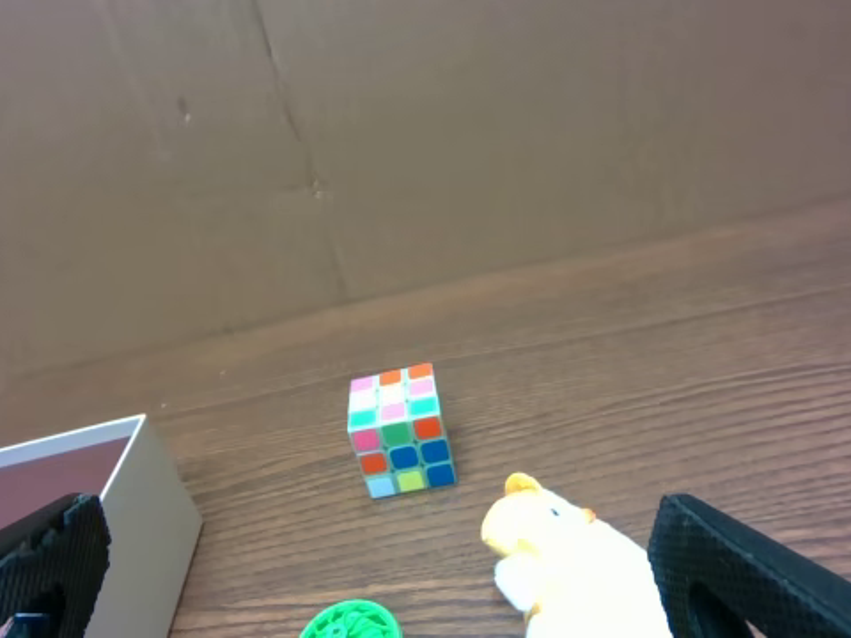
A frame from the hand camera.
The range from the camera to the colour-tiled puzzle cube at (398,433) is 34.0 cm.
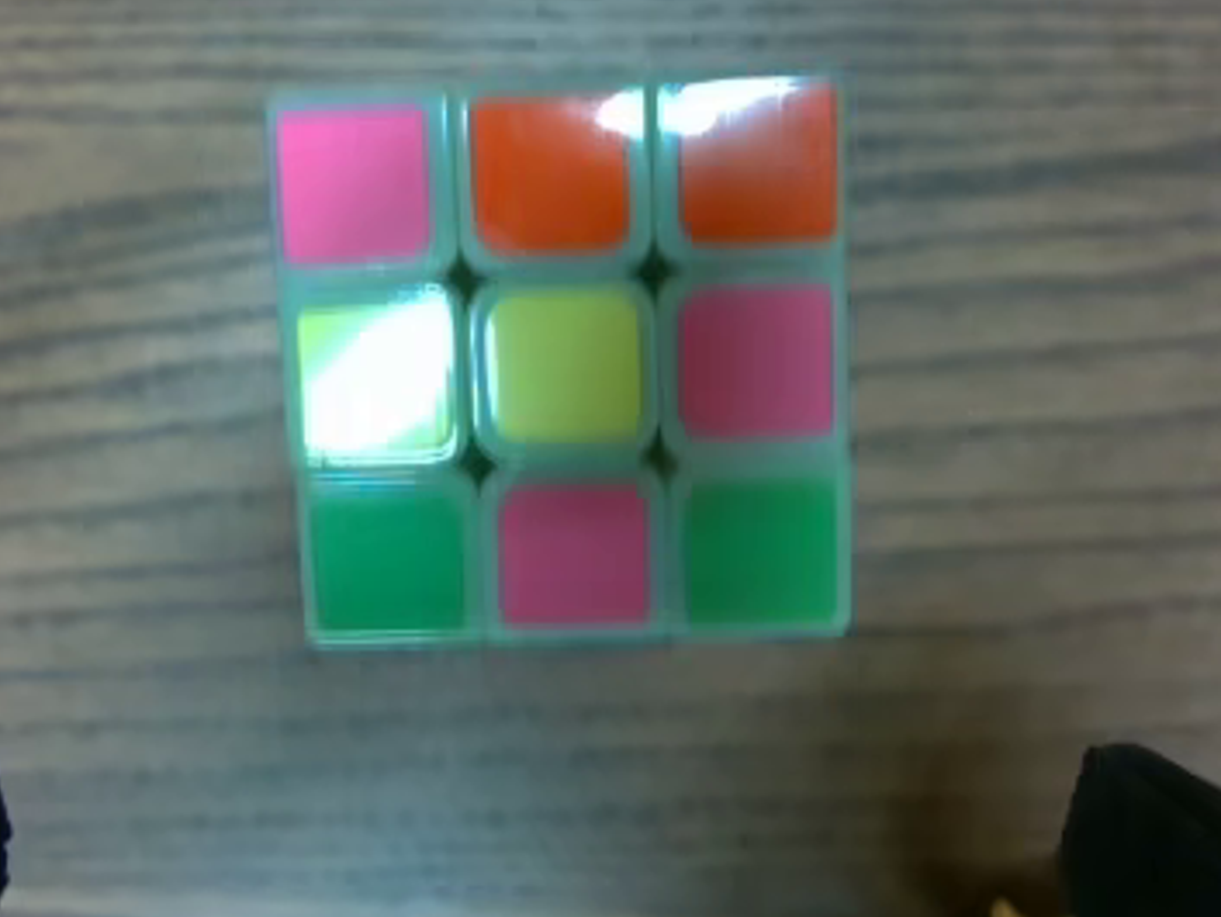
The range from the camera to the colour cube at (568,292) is 10.8 cm.
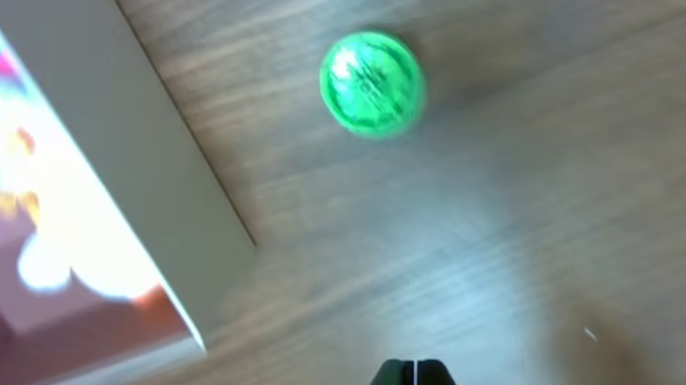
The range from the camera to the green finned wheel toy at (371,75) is 25.5 cm.
